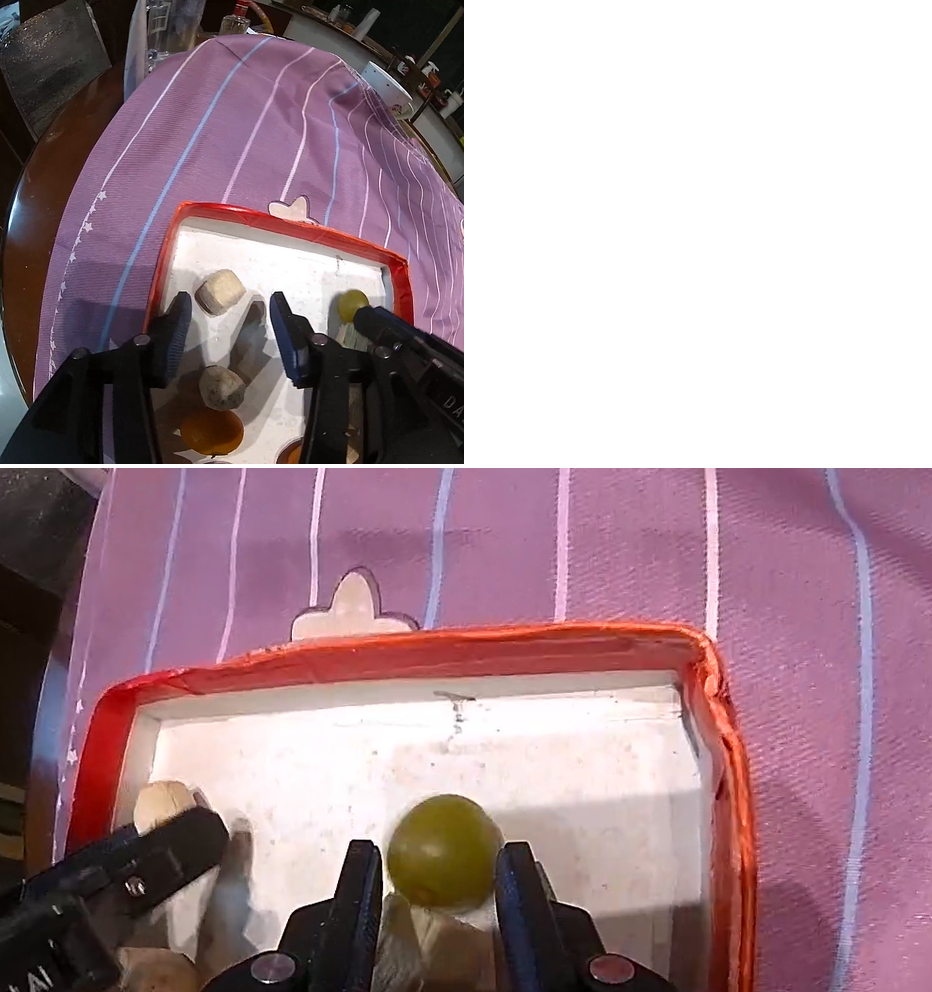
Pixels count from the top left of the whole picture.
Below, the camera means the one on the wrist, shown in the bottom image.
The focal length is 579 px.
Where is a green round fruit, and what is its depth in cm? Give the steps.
Location: (444, 849)
Edges: (430, 909), (455, 794)
Size in the image = √((455 − 430)² + (909 − 794)²) = 118 px
Actual size ≈ 2.5 cm
Depth = focal length × actual size / size in the image = 579 × 2.5 / 118 = 12.3 cm
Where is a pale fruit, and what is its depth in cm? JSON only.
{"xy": [416, 984], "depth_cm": 11.1}
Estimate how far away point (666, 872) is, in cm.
12.1
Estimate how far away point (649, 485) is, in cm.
14.7
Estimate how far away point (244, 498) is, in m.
0.205
